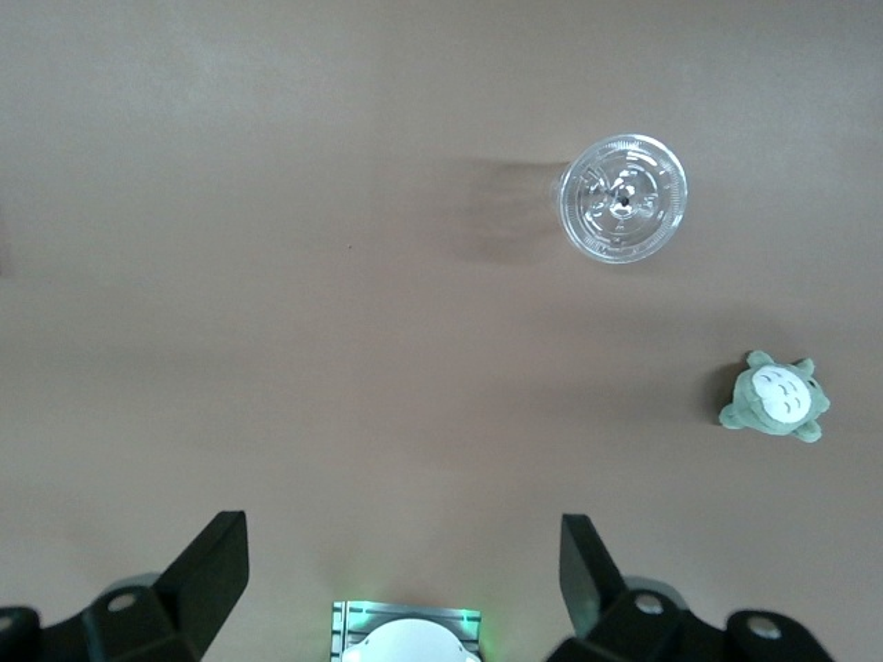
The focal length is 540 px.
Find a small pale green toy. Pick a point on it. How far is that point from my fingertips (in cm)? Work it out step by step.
Where the fingertips would meet: at (409, 527), depth ≈ 16.4 cm
Small pale green toy: at (780, 400), depth ≈ 55.2 cm
Forward = object depth - fingertip depth = 55.2 - 16.4 = 38.8 cm
Right of the fingertips ≈ 36.0 cm
Down from the fingertips ≈ 1.1 cm
Total distance = √(forward² + right² + down²) = √(38.8² + 36.0² + 1.1²) = 52.9 cm
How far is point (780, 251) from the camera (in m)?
0.571
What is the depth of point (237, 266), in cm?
57.1
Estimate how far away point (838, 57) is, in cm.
51.5
